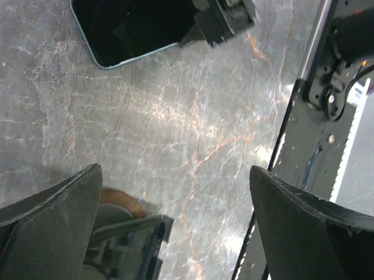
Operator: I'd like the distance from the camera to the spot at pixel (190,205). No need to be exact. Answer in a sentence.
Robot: The distance from the camera to the spot at pixel (190,205) is 28 cm.
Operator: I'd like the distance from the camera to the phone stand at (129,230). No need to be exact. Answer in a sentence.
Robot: The depth at the phone stand at (129,230) is 21 cm.
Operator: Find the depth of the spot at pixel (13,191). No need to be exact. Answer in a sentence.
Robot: The distance from the camera to the spot at pixel (13,191) comes out to 21 cm.
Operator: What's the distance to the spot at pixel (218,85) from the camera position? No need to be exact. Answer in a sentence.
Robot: The depth at the spot at pixel (218,85) is 29 cm.
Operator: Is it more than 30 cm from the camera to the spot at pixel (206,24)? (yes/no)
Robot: No
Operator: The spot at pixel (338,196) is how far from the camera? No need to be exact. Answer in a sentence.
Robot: The distance from the camera to the spot at pixel (338,196) is 37 cm.
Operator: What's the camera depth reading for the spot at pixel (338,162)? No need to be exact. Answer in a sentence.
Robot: The depth of the spot at pixel (338,162) is 37 cm.
